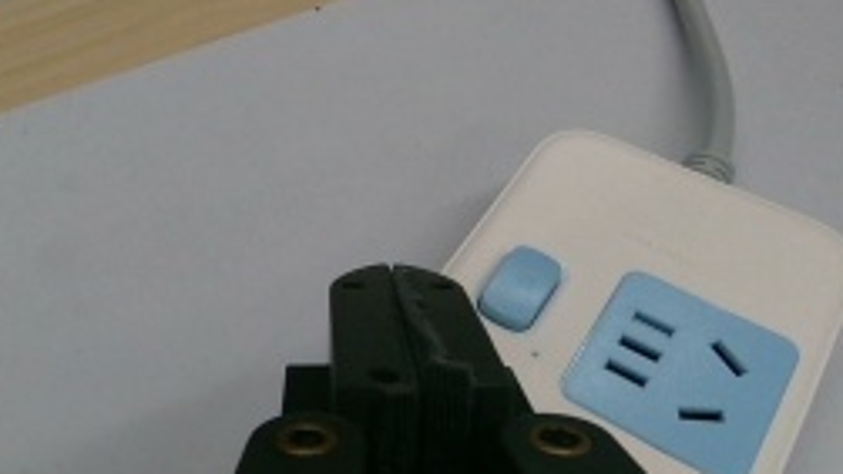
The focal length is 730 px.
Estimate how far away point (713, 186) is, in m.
0.154
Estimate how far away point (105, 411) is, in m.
0.168
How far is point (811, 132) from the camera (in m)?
0.200
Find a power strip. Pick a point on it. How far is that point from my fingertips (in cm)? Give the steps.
Where the fingertips would meet: at (404, 336), depth ≈ 11.2 cm
Power strip: at (663, 290), depth ≈ 14.1 cm
Forward = object depth - fingertip depth = 14.1 - 11.2 = 2.9 cm
Right of the fingertips ≈ 5.3 cm
Down from the fingertips ≈ -0.8 cm
Distance = √(forward² + right² + down²) = √(2.9² + 5.3² + (-0.8)²) = 6.1 cm
